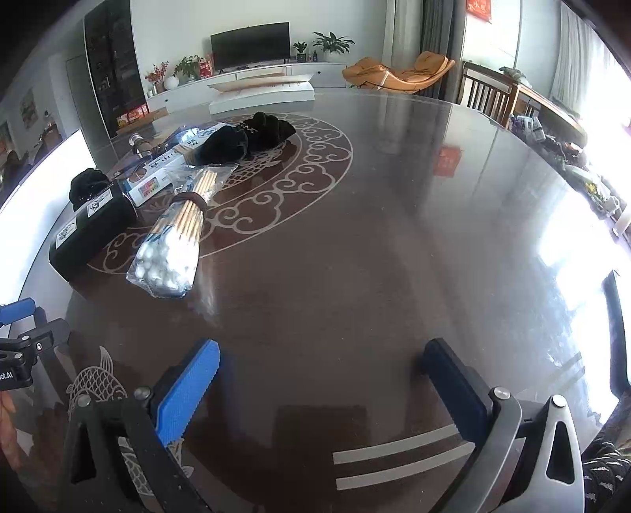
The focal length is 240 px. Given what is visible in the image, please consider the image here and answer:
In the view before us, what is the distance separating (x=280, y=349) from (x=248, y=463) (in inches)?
2.48

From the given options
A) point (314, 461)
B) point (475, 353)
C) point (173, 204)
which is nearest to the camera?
point (314, 461)

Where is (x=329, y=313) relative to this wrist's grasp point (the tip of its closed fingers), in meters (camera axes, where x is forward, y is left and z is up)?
(0.003, -0.004, 0.013)

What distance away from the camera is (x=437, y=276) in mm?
146

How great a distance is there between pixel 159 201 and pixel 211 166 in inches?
2.48

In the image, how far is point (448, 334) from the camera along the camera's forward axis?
0.123m

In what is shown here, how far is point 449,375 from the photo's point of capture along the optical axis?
84mm

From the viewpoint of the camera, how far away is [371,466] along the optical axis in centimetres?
8.3

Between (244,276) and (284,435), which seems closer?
(284,435)

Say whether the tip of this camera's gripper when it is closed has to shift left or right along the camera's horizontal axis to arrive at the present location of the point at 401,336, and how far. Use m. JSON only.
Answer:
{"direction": "right", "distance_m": 0.042}

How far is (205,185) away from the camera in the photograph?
0.169 metres

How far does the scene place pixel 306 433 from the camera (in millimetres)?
94

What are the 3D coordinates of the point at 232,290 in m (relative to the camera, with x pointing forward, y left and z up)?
(0.141, 0.054, -0.012)

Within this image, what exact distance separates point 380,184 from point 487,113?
7.517 ft

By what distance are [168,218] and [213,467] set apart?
5.62 inches

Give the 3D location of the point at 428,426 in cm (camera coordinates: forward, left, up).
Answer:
(9.3, -5.3, -7.6)

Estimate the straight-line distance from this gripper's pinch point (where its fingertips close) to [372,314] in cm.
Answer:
3.0

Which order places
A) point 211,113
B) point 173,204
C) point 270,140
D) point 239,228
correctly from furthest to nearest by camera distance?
point 211,113 > point 270,140 > point 239,228 > point 173,204

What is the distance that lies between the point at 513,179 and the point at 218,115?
51.0cm

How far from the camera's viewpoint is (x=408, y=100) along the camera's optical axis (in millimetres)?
449

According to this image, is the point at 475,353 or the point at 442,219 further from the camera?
the point at 442,219

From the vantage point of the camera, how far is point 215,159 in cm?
20.6

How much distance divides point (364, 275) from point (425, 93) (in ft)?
8.613

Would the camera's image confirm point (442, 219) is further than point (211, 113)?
No

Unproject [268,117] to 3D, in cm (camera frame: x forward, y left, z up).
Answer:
(22.9, 5.8, 17.3)

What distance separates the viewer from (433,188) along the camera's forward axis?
0.681 ft

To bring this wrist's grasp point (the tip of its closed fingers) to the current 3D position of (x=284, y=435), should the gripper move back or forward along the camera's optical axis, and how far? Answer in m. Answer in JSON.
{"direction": "back", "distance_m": 0.036}
